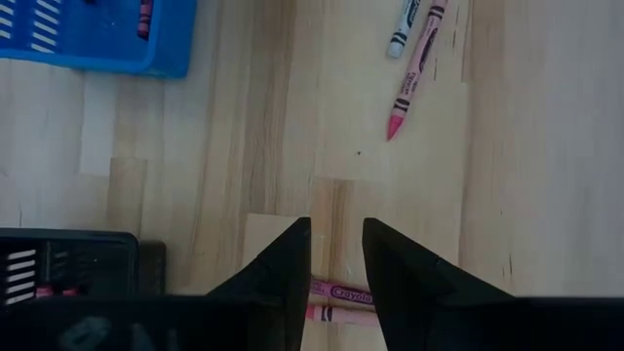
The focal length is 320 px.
Which way should I jog the tool to line it up with the black basket near column 68, row 262, left or right?
Left.
Along the approach vector, what's the offset from the TCP to the pink crayon near column 340, row 293?
0.061 m.
Verify: TCP axis passes within 0.042 m of the pink crayon near column 340, row 293. Reply YES or NO.
NO.
What's the approach distance from the fingertips to the black basket near column 68, row 262?
0.081 m.
